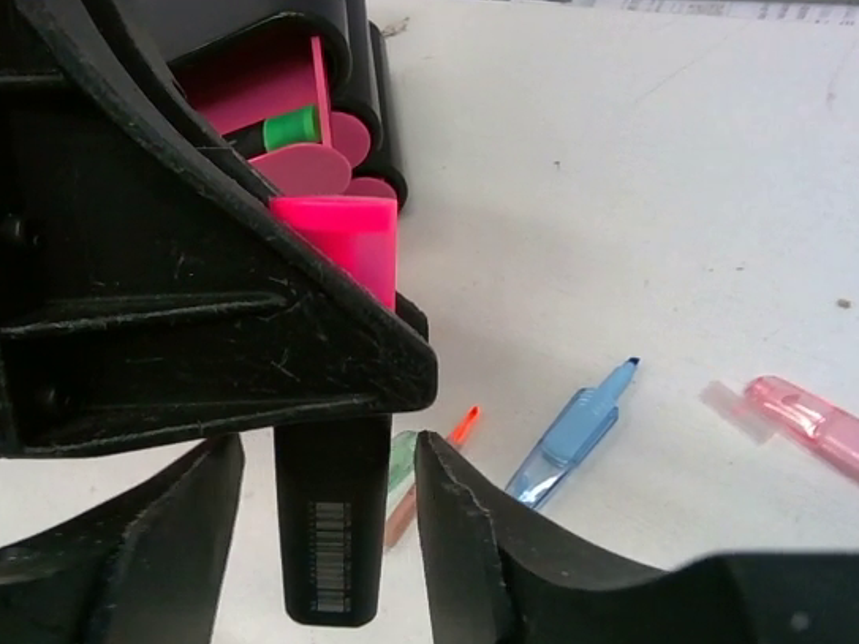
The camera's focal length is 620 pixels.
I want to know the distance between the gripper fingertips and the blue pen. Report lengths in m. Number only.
0.250

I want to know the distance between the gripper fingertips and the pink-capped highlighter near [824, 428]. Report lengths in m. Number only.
0.292

